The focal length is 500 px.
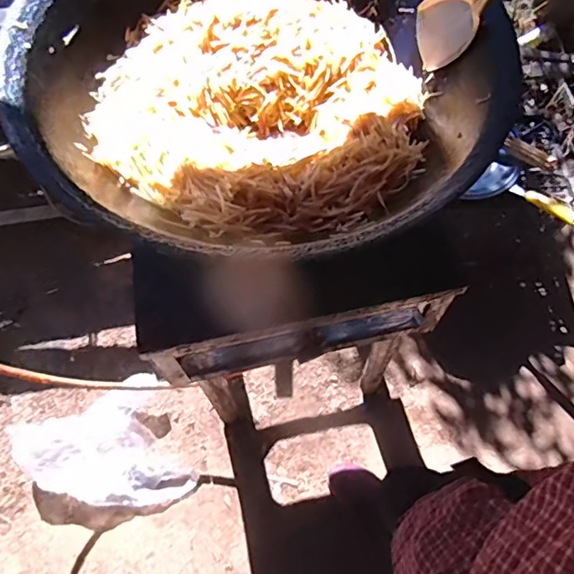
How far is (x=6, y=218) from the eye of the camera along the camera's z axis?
1.633 metres

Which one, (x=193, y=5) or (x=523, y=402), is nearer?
(x=193, y=5)

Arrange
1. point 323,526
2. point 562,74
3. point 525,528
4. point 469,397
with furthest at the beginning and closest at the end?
point 562,74
point 469,397
point 323,526
point 525,528

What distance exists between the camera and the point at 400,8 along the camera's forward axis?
729 mm

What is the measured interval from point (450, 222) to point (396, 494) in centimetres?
88.3

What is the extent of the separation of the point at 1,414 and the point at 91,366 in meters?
0.255

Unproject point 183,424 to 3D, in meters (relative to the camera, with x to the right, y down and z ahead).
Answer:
(-0.272, 0.362, 1.407)

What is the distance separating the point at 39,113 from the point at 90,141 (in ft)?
0.223

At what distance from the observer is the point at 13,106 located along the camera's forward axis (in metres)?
0.554

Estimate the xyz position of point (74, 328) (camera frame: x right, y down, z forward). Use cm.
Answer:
(-62.6, 11.6, 155.0)

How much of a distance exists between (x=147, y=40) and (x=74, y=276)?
105.3 centimetres

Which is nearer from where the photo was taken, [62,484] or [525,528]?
[525,528]

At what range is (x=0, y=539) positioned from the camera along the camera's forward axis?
1304 millimetres

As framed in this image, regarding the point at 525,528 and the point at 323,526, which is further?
the point at 323,526

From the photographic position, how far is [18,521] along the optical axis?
132.4 centimetres

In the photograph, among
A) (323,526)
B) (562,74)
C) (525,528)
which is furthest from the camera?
(562,74)

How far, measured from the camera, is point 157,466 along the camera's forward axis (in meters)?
1.355

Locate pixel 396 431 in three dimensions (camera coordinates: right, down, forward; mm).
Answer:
(306, 393, 1402)

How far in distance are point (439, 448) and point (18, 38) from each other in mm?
1301

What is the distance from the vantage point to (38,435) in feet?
4.322

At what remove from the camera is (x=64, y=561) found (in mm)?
1285

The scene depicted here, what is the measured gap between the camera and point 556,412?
140.5cm

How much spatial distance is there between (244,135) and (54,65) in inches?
10.07
